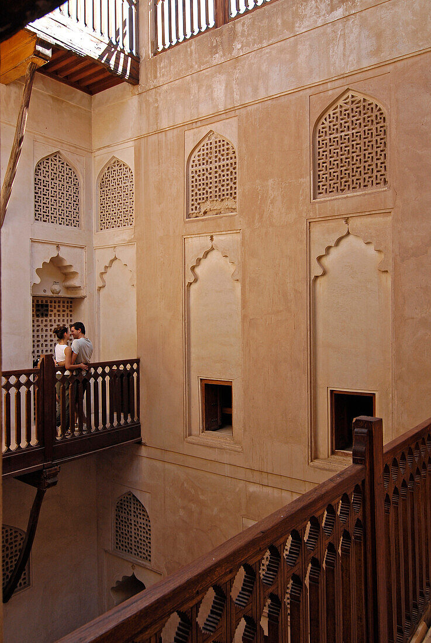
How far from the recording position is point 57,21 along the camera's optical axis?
5473 millimetres

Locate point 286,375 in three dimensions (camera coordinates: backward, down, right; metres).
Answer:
(-5.13, 0.57, 0.76)

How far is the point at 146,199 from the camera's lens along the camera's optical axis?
640cm

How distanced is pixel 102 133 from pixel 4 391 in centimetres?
389

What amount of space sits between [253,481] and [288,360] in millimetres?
1455

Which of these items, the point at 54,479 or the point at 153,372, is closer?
the point at 54,479

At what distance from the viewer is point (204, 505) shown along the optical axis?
586cm

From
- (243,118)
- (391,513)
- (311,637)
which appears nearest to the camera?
(311,637)

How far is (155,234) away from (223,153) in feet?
4.43

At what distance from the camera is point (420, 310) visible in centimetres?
436

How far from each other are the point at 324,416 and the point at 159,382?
228cm

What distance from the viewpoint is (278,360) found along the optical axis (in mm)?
5191

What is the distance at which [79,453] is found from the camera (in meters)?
5.56

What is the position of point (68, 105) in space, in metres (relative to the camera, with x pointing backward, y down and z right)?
(-6.67, -2.98, -2.03)

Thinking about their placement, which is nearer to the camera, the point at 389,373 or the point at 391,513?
the point at 391,513

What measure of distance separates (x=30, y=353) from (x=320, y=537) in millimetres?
5295

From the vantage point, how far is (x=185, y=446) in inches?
237

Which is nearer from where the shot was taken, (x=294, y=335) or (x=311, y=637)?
(x=311, y=637)

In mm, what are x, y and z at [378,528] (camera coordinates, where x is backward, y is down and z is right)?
(-1986, 852, 671)

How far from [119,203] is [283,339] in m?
3.21

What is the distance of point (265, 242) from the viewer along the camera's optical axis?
209 inches

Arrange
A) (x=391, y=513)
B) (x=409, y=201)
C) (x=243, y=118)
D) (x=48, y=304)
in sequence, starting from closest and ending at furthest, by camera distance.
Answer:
(x=391, y=513), (x=409, y=201), (x=243, y=118), (x=48, y=304)

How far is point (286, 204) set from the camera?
515 centimetres
